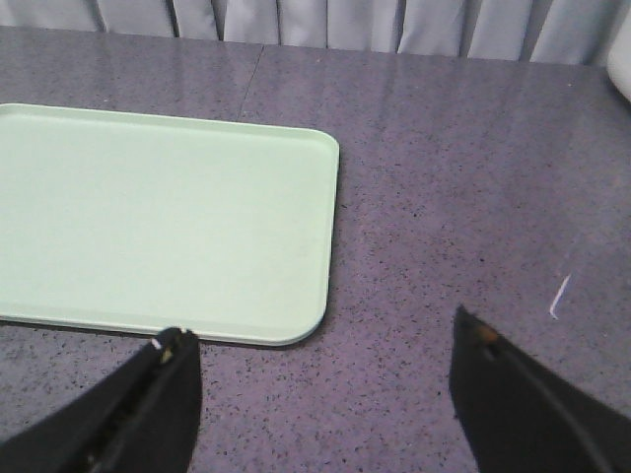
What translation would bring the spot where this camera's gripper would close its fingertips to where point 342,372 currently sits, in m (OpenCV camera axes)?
(0.016, 0.063, 0.194)

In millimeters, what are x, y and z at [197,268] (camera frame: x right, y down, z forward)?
(-87, 33, 369)

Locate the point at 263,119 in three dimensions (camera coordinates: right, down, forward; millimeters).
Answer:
(-54, -117, 542)

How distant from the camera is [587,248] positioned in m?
0.41

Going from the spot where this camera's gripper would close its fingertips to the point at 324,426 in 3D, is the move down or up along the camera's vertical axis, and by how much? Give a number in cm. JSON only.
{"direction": "down", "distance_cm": 8.6}

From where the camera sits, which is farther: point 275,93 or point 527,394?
point 275,93

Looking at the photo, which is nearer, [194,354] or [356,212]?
[194,354]

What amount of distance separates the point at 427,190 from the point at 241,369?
0.25 metres

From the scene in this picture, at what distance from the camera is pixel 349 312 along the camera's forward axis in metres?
0.35

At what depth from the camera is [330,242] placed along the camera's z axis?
0.38m

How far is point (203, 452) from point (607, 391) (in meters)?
0.25

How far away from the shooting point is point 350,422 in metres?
0.29

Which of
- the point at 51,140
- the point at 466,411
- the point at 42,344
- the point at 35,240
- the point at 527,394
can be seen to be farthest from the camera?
the point at 51,140

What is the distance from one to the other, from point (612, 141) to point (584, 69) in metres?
0.19

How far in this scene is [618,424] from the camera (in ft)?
0.23

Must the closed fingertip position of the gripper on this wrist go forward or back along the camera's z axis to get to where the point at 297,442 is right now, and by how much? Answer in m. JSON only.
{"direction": "forward", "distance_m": 0.161}

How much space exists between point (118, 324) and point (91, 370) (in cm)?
3.1

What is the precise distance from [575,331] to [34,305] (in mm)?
376

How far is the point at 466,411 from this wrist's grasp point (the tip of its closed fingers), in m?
0.03

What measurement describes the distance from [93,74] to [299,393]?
49.5 centimetres

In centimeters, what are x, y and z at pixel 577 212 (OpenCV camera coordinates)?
(23.9, -1.1, 44.2)

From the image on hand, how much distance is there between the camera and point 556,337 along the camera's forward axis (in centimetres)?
33.8

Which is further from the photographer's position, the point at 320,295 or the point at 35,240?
the point at 35,240

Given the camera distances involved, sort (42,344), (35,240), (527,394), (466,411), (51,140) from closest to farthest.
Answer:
(527,394), (466,411), (42,344), (35,240), (51,140)

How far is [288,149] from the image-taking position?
49.5 centimetres

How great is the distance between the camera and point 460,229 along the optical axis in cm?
41.9

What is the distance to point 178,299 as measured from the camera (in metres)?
0.35
